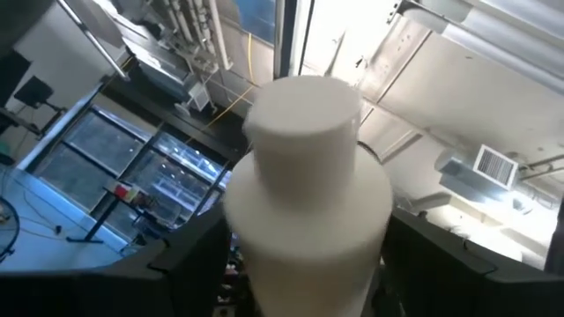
Q: Work out how the tool tip must move in its own frame to touch the bottle. (in centimetres)
A: left by 0.5 cm, up by 1.9 cm and back by 2.9 cm
